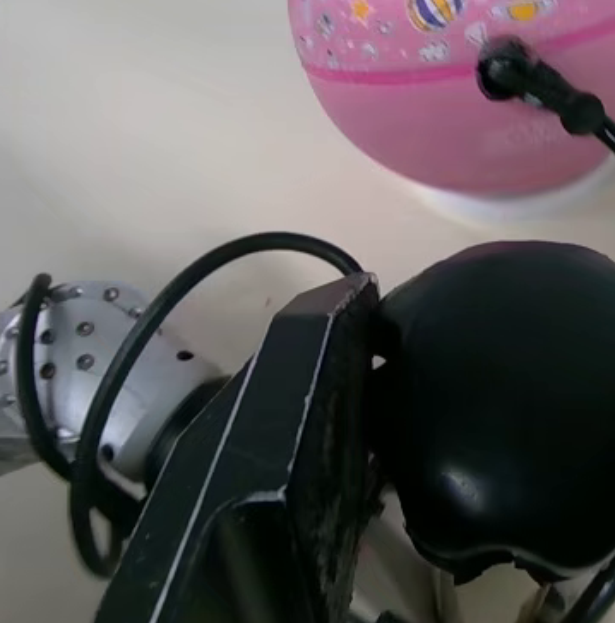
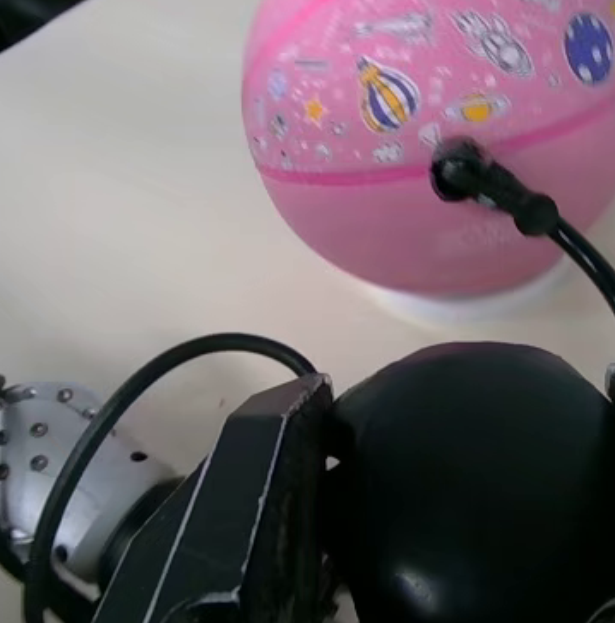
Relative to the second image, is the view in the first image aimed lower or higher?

lower

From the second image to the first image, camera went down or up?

down

